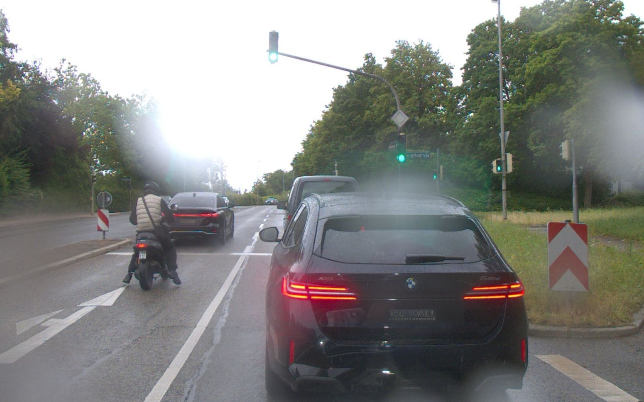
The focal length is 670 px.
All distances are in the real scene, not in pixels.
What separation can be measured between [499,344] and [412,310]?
0.63 m

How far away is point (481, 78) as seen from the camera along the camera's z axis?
5003cm

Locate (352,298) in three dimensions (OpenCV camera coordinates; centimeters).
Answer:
(19, 58, 425)

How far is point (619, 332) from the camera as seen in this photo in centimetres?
711

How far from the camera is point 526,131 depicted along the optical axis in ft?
162

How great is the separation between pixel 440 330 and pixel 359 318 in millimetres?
520

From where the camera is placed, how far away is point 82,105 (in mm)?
67807

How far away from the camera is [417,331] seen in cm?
425

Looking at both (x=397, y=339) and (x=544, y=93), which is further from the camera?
(x=544, y=93)

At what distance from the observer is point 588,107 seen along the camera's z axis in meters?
19.8

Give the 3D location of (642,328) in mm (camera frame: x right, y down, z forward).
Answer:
(3472, 1322, 7346)

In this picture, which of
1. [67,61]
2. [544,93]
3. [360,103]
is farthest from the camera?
[67,61]

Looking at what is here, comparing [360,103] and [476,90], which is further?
[360,103]

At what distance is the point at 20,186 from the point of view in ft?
117

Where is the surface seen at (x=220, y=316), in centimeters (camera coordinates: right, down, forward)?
(-125, 136, 826)

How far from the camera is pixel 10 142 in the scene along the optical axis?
121 ft

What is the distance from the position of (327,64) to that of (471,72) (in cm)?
3510

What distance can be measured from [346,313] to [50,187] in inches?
1587

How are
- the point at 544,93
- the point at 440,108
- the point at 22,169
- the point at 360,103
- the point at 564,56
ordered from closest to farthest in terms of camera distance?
the point at 22,169 < the point at 544,93 < the point at 564,56 < the point at 440,108 < the point at 360,103

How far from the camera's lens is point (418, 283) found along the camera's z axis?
4267mm

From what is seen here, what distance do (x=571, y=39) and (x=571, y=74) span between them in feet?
6.97

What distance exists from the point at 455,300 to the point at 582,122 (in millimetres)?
18295

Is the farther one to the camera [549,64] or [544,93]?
[549,64]
